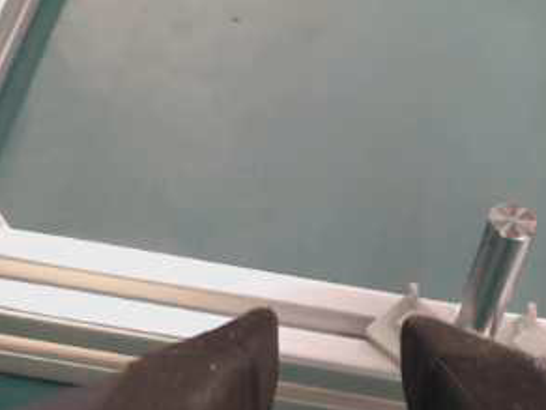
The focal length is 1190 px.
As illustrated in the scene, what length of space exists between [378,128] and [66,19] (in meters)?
0.124

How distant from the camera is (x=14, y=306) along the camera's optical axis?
0.325m

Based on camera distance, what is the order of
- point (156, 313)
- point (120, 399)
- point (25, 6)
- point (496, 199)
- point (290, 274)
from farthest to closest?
1. point (25, 6)
2. point (496, 199)
3. point (290, 274)
4. point (156, 313)
5. point (120, 399)

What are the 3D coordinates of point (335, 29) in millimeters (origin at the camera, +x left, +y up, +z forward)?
(-24, 67, 460)

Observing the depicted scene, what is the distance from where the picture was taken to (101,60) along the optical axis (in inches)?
17.16

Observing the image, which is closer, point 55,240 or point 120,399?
point 120,399

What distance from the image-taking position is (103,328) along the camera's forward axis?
0.324 metres

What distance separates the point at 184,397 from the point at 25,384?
0.807 ft

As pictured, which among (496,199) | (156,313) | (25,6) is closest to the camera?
(156,313)

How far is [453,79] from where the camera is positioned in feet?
1.464

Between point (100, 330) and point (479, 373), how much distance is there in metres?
0.220

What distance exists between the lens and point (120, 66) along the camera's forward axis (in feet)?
1.426

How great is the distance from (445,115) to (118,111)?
117 millimetres

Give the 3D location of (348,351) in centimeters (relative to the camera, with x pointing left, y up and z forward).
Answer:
(-2.1, -4.0, 32.4)

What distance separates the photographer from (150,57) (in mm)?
440

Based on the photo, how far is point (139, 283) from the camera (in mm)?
337

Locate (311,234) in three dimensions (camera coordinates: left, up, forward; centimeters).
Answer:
(-1.2, -1.0, 38.7)

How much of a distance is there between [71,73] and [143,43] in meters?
0.030

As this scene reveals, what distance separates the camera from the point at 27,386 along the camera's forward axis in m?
0.337

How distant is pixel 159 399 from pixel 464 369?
0.034 metres

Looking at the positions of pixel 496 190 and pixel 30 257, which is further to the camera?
pixel 496 190

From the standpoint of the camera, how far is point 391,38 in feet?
1.509

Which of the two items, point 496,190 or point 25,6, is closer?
point 496,190
